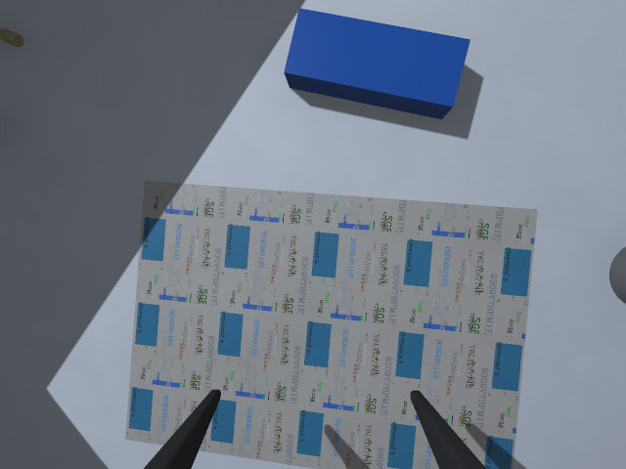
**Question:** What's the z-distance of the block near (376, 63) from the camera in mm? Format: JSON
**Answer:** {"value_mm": 213}

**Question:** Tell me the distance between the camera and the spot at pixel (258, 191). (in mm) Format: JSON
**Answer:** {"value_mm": 246}

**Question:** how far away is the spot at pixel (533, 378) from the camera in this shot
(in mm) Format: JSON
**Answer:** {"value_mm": 229}

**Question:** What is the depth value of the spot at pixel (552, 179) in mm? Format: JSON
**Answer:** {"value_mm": 226}

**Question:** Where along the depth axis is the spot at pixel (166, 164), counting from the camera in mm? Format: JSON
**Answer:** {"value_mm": 253}

